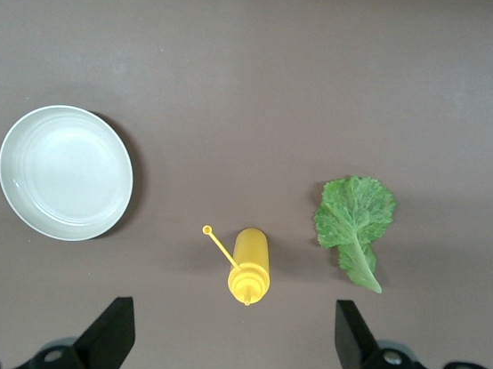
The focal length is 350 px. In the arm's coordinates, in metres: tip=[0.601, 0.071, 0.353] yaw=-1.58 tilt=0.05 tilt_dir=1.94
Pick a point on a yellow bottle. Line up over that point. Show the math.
Yellow bottle: at (249, 277)
Spot straight below the gripper: (261, 190)
Gap right in the picture ≈ -0.009 m
Gap up in the picture ≈ -0.075 m
Picture right, in the arm's axes = (cos(yaw), sin(yaw)) = (cos(-1.58), sin(-1.58)) = (-0.009, -1.000)
Picture up, in the arm's axes = (-sin(yaw), cos(yaw)) = (1.000, -0.009)
Move = gap right × picture right + gap up × picture up = -0.009 × (-0.009, -1.000) + (-0.075) × (1.000, -0.009) = (-0.075, 0.010) m
Target = tip + move = (0.601, 0.071) + (-0.075, 0.010) = (0.526, 0.081) m
Length of the move = √((-0.075)² + 0.010²) = 0.076 m
Lined up to begin with (within 0.02 m)? 0.076 ≥ 0.02, so no
